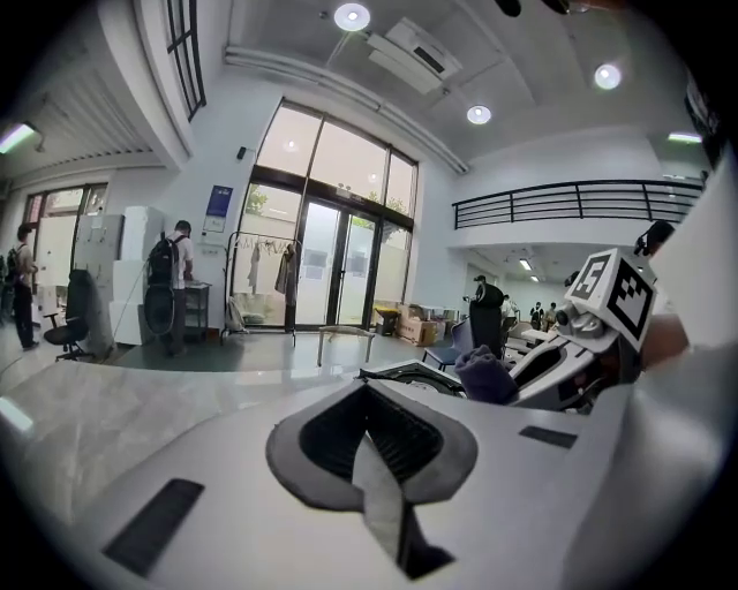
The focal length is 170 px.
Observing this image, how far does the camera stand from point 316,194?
8.805 ft

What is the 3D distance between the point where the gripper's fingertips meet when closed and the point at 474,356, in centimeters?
11.5

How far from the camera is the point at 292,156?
7.809 ft

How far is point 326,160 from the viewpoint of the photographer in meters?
2.690

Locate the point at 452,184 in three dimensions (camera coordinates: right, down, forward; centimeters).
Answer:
(247.3, -313.1, 407.1)

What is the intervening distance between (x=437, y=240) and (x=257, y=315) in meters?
4.133

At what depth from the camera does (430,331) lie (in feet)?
10.493

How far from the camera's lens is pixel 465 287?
15.985 ft

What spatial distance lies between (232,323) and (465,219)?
17.527 feet

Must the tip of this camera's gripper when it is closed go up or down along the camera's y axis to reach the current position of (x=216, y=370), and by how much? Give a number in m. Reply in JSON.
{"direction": "down", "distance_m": 0.674}

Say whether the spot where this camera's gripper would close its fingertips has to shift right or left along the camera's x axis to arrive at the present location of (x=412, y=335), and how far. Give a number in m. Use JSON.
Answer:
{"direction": "right", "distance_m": 0.915}

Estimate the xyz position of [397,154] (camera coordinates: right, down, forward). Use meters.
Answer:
(0.793, -3.382, 3.438)

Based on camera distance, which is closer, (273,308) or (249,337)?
(249,337)

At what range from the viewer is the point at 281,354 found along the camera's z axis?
201.4 cm

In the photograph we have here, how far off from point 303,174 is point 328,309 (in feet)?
7.975

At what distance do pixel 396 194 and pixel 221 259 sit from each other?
140.97 inches

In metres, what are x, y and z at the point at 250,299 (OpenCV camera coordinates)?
(-1.751, 0.033, 2.436)

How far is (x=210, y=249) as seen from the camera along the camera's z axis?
72.26 inches

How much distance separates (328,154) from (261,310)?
302.2 centimetres

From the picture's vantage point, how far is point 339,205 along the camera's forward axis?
2.941 m

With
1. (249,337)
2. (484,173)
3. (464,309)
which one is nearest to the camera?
(249,337)

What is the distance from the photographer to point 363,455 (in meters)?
0.234

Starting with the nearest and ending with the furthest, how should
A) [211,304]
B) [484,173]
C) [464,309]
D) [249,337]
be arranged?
[211,304] → [249,337] → [484,173] → [464,309]

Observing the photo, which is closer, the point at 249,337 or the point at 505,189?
the point at 249,337

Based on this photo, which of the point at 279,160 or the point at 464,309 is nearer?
the point at 279,160

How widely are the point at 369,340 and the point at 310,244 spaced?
87.64 inches

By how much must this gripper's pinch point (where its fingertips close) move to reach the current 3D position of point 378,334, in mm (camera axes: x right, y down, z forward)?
(300, 731, 3434)
